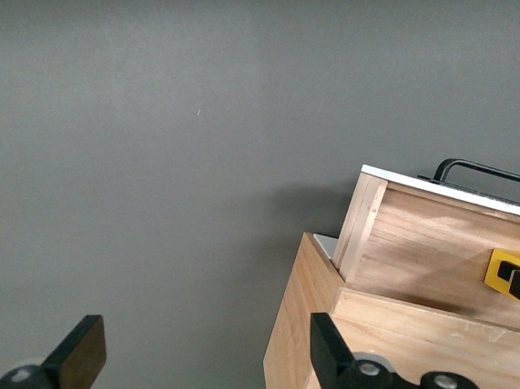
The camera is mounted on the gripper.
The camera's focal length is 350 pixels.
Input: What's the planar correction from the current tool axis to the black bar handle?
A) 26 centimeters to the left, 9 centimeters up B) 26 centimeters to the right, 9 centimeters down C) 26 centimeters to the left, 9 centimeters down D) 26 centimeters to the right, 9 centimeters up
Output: D
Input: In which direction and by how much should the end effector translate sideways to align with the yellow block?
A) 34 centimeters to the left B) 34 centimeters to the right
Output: B
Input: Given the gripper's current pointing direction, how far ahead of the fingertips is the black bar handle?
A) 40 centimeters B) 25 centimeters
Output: B
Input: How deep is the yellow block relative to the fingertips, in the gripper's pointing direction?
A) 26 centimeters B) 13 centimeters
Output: A
